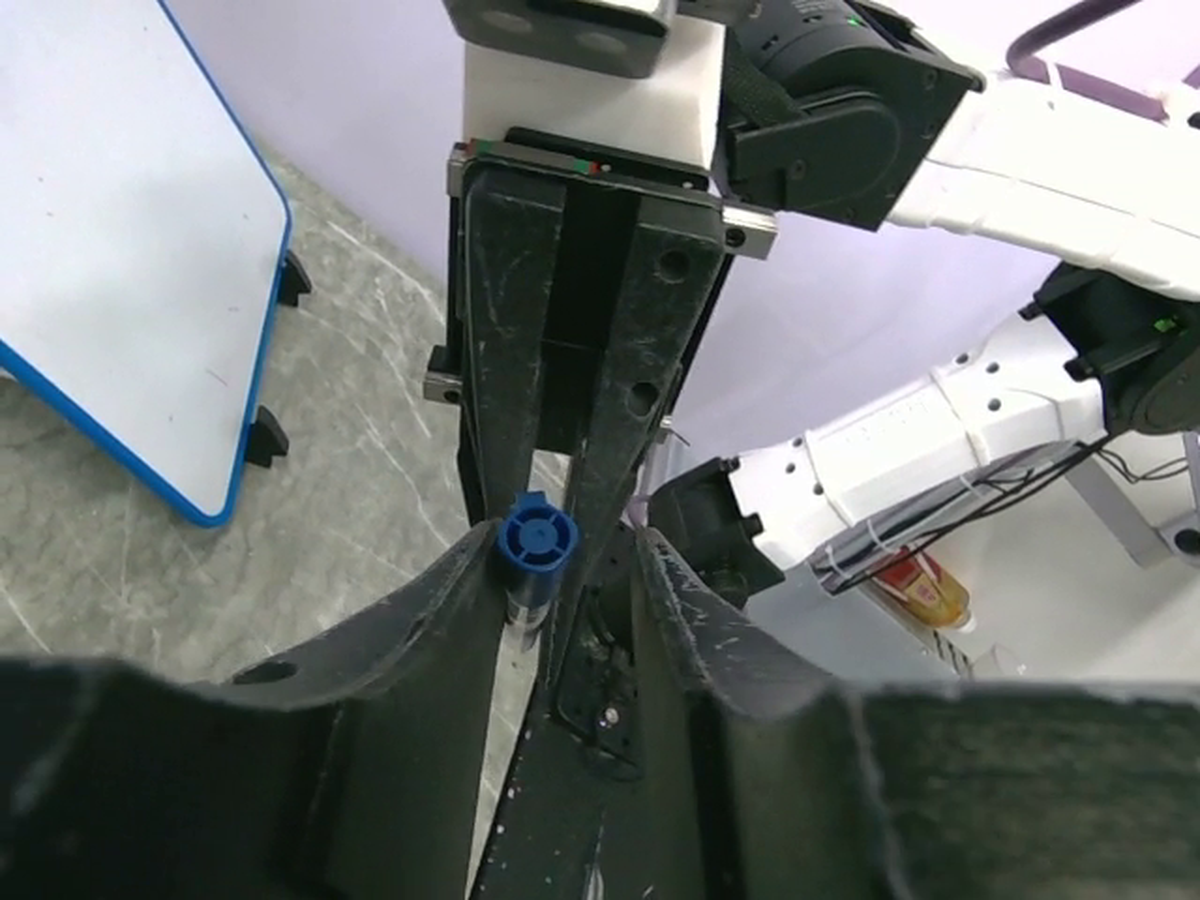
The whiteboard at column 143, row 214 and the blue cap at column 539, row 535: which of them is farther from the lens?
whiteboard
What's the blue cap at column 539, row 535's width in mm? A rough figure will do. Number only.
12
